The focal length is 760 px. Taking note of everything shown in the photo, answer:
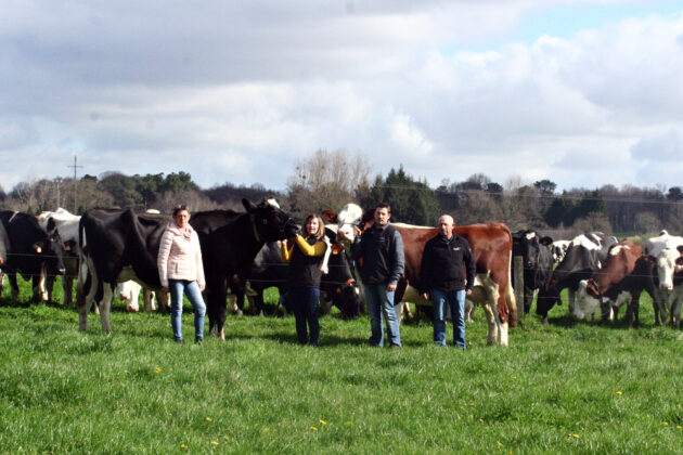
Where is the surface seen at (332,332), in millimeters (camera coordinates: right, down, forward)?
(-163, 1855, 13469)

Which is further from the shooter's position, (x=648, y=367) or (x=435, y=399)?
(x=648, y=367)

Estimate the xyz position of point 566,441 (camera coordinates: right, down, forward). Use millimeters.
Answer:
(1895, 1803, 6398)

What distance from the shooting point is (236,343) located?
10.1m

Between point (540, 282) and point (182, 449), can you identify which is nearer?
point (182, 449)

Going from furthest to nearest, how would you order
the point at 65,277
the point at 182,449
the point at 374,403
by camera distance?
the point at 65,277 → the point at 374,403 → the point at 182,449

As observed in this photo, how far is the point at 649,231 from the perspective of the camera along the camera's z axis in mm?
68625

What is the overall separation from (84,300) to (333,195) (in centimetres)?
4718

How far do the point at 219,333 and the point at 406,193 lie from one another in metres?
48.3

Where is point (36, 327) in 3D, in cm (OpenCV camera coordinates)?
(-435, 143, 1083)

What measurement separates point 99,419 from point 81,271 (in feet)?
20.6

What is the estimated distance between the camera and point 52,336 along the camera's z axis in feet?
31.2

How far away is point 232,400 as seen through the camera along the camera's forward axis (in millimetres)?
7273

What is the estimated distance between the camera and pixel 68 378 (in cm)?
699

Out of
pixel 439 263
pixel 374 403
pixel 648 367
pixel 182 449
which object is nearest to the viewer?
pixel 182 449

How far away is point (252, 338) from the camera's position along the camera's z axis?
1170cm

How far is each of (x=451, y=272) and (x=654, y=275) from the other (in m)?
8.08

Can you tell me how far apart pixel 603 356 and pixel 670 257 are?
25.0 feet

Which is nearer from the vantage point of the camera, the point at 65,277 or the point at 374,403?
the point at 374,403

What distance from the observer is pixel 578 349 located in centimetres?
1145

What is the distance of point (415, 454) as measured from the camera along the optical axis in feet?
19.8

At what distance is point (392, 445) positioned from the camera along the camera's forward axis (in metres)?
6.25

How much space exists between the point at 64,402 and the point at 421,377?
3.87m
